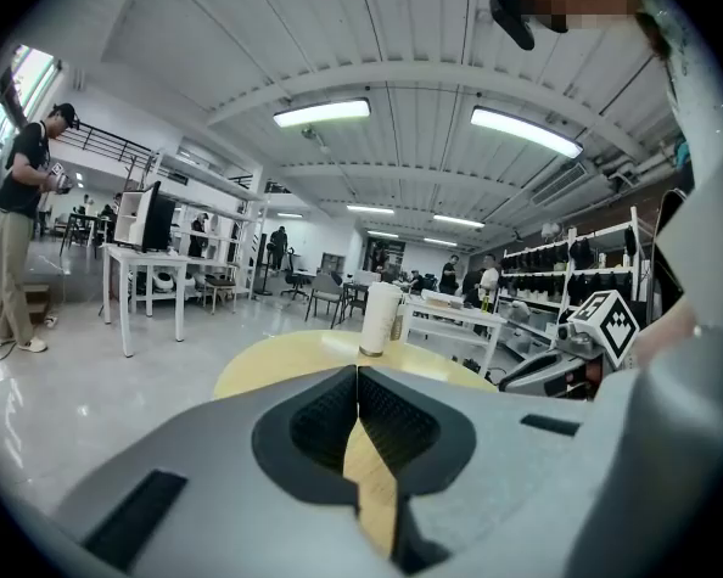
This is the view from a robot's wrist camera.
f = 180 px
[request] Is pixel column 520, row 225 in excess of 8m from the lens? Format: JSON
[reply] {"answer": false}
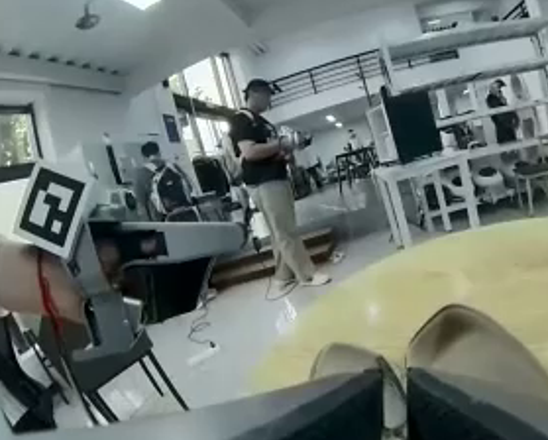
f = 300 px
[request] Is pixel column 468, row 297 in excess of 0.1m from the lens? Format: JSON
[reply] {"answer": true}
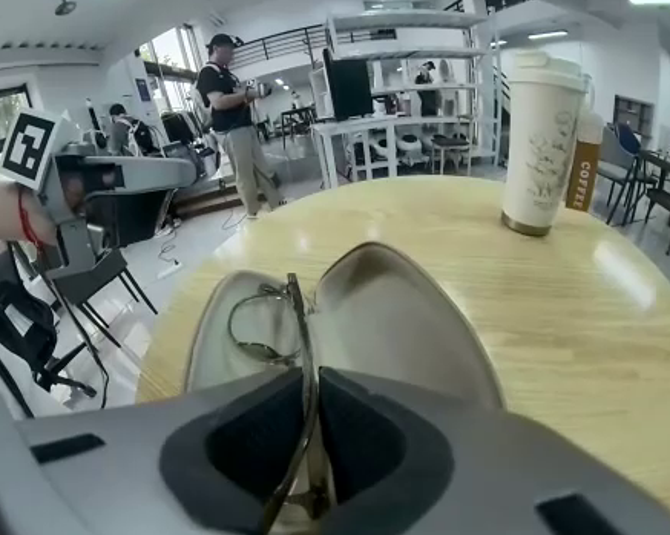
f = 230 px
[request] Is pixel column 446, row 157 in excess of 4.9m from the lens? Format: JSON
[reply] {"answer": false}
